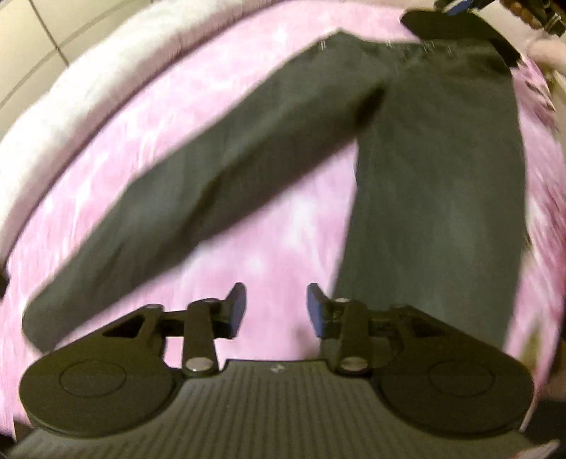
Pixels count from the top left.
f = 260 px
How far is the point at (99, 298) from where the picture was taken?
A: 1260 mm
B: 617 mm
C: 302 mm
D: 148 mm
C

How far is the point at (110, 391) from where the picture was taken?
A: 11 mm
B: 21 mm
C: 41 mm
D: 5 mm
C

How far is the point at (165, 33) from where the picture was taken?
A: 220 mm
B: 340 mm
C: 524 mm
C

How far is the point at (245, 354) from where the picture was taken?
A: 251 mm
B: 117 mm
A

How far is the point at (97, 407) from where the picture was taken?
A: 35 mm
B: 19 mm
A

